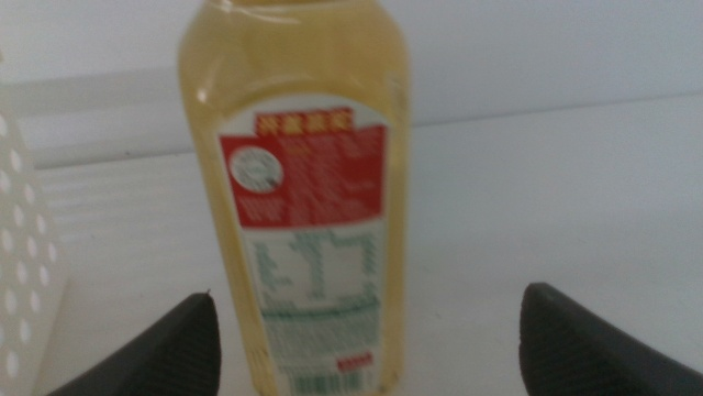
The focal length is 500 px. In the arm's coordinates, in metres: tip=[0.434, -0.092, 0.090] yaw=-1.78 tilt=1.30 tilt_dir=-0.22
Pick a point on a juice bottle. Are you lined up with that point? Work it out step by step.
Juice bottle: pixel (308, 198)
Where the gripper would land if it went straight down: below the image
Offset right in the image ≈ -0.016 m
Offset up in the image ≈ 0.027 m
Image right, in the arm's axes = (cos(yaw), sin(yaw)) = (cos(-1.78), sin(-1.78)) = (-0.208, -0.978)
Image up, in the arm's axes = (-sin(yaw), cos(yaw)) = (0.978, -0.208)
Move = offset right * image right + offset up * image up = -0.016 * (-0.208, -0.978) + 0.027 * (0.978, -0.208) = (0.030, 0.010) m
Target = tip + move = (0.434, -0.092) + (0.030, 0.010) = (0.464, -0.082) m
Length of the move = sqrt(0.030^2 + 0.010^2) = 0.032 m
Lined up (within 0.02 m)? 0.032 >= 0.02, so no
